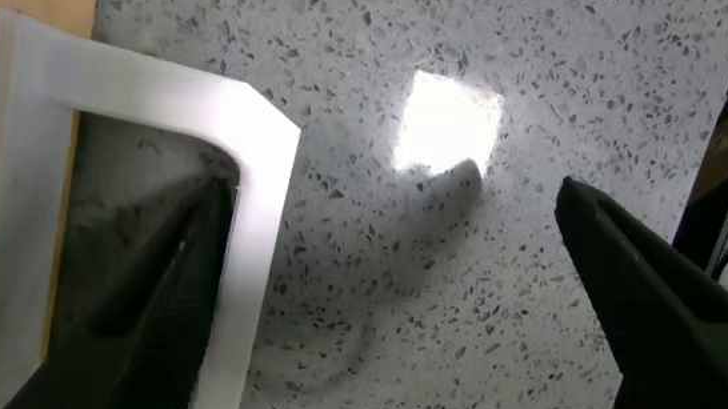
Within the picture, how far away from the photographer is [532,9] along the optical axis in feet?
0.467

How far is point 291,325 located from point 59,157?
8.4 centimetres

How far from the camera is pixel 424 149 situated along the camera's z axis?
5.67 inches

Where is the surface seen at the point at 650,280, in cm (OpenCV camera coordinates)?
(5.4, 1.4, 8.1)

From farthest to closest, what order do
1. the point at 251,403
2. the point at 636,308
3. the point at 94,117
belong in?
the point at 251,403 → the point at 94,117 → the point at 636,308

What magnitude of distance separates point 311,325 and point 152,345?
78mm

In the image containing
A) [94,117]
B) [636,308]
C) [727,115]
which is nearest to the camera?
[636,308]

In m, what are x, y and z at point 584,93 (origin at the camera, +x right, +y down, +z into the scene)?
(0.077, -0.039, 0.152)

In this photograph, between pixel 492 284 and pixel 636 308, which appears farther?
pixel 492 284

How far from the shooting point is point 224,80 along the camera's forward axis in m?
0.098

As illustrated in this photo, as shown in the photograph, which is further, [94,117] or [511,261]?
[511,261]

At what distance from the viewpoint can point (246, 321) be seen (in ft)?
0.378

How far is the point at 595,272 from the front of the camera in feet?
0.331

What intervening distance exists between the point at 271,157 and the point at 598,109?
0.389ft

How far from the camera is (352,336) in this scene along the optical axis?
15.1 cm

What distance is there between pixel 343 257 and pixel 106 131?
8.1cm

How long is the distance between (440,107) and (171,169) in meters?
0.087

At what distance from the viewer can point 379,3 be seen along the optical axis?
0.434ft

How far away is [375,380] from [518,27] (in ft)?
0.434

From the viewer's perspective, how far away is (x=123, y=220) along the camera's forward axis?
5.08 inches

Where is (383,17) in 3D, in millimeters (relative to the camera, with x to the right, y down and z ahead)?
(6, -57, 133)

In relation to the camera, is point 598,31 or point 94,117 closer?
point 94,117

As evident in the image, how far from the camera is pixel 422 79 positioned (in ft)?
0.458
